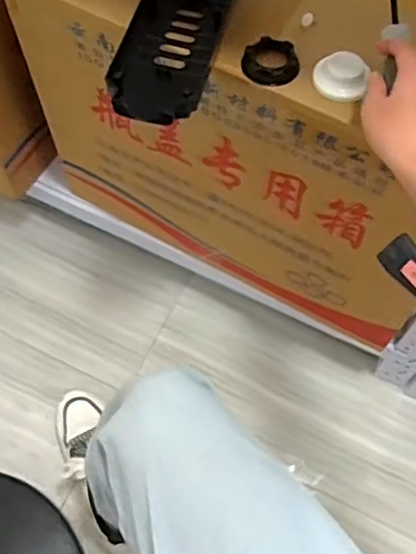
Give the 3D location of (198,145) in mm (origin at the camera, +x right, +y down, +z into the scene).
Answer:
(-12, -163, 771)

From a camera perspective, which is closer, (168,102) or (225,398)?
(168,102)

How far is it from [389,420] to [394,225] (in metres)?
0.497

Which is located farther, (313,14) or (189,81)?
(313,14)

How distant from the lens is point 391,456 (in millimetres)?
1057

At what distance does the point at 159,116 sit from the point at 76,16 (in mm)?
208

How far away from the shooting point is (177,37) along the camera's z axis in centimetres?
63.4

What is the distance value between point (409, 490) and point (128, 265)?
24.42 inches

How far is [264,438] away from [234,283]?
26.6cm

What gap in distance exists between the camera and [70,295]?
1174 millimetres

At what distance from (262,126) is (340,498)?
0.654 metres

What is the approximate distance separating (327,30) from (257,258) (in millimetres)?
376

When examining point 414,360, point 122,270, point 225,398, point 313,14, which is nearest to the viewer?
point 313,14

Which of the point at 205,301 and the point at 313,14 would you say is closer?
the point at 313,14

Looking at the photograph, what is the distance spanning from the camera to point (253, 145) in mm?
711

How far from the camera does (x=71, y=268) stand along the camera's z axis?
3.951 ft

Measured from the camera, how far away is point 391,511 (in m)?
1.011

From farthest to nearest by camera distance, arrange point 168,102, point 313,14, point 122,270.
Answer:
point 122,270 > point 313,14 > point 168,102

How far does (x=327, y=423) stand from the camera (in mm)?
1092

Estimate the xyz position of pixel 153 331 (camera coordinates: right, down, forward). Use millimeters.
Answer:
(-97, 96, 1145)

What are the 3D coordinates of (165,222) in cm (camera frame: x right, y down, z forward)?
(-6.7, -8.7, 100.0)

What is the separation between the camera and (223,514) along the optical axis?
0.496 meters

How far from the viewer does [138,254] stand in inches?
48.12
